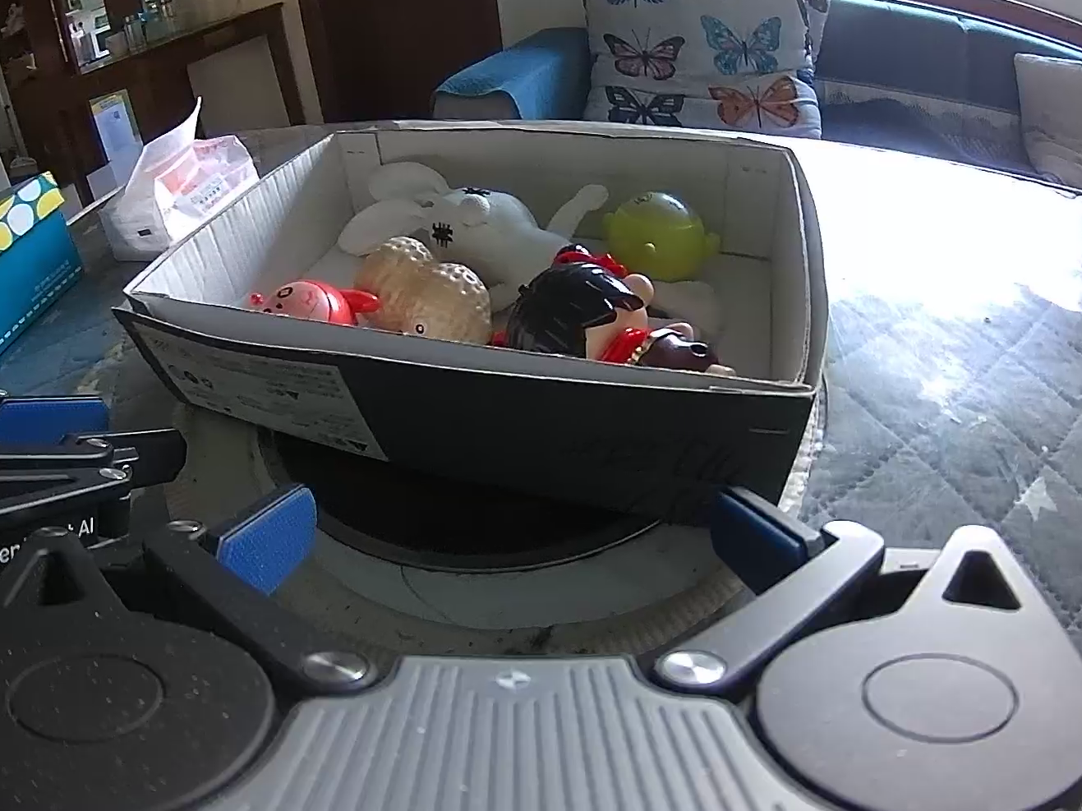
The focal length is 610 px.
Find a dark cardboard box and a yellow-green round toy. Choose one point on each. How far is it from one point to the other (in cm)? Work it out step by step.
Dark cardboard box: pixel (554, 422), depth ≈ 18.3 cm
Yellow-green round toy: pixel (661, 246), depth ≈ 27.4 cm
Difference across the image ≈ 8.9 cm
Depth difference = 27.4 − 18.3 = 9.1 cm
Distance = √(difference across the image² + depth difference²) = √(8.9² + 9.1²) = 12.7 cm
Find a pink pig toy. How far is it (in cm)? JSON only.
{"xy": [308, 299], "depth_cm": 25.1}
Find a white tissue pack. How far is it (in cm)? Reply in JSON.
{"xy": [177, 196], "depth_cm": 41.6}
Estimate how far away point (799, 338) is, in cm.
18.5
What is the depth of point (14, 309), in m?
0.360
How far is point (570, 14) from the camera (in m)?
1.778
